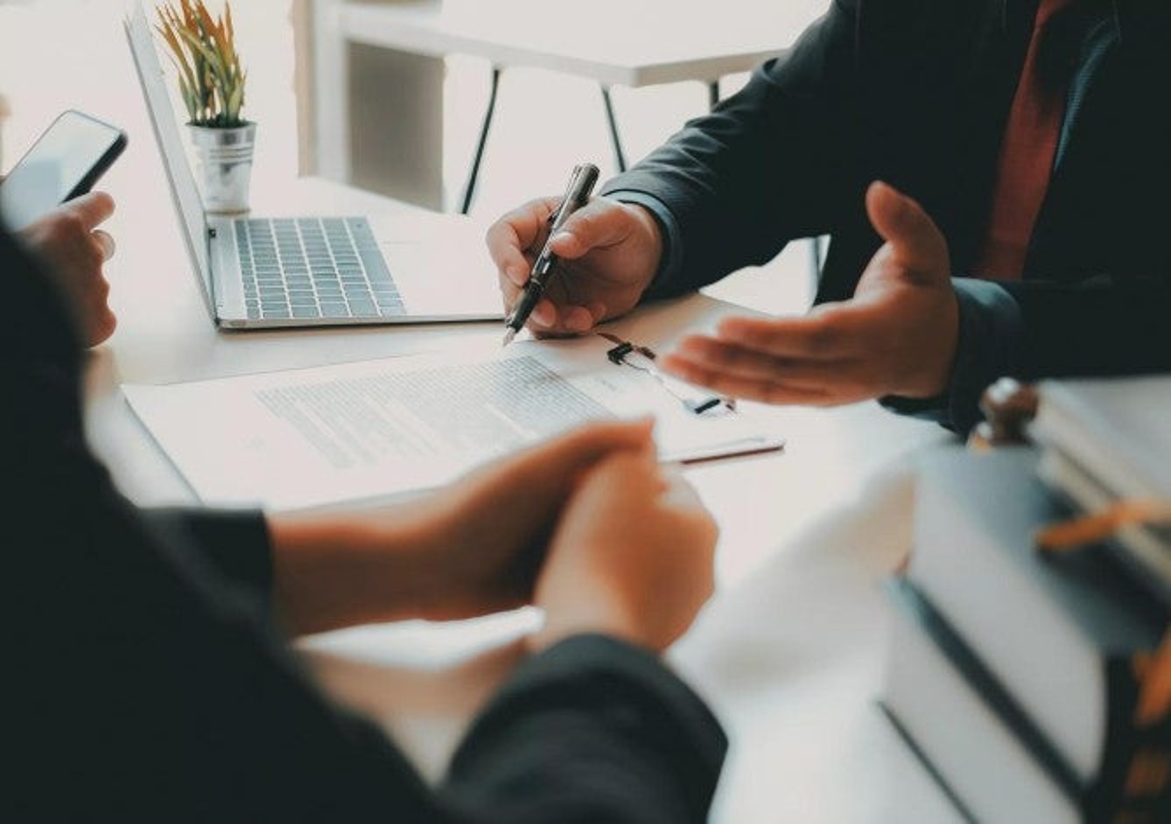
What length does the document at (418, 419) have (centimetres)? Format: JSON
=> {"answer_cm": 32.6}
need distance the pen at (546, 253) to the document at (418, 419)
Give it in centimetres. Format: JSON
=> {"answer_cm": 18.6}
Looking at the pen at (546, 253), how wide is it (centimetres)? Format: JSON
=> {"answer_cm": 1.0}
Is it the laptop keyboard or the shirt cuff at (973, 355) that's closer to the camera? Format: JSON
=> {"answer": "shirt cuff"}
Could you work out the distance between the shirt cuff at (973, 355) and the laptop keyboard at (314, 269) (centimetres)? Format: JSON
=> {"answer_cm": 45.7}
